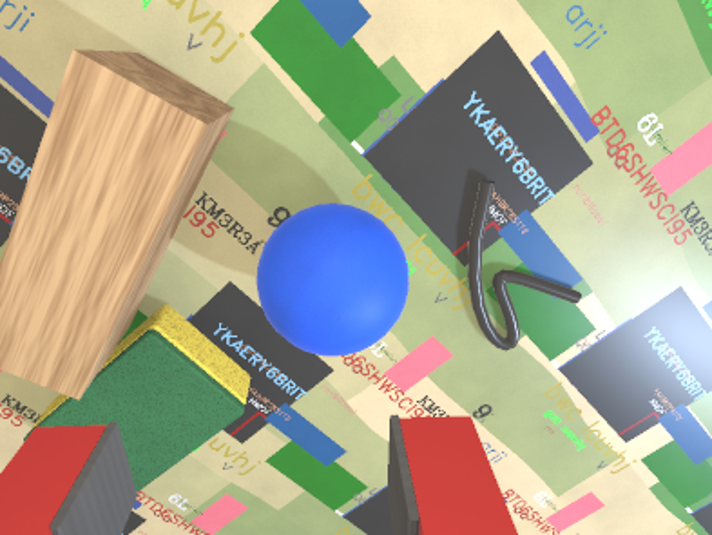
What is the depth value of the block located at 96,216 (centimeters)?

15.9 cm.

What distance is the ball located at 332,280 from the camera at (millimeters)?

171 mm.

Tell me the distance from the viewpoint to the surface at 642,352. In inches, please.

11.0 in.

